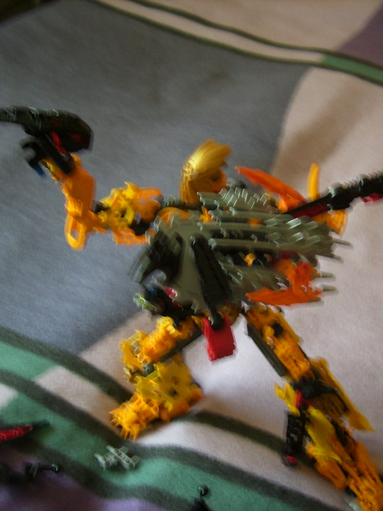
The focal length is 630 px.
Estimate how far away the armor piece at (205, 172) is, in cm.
46.5
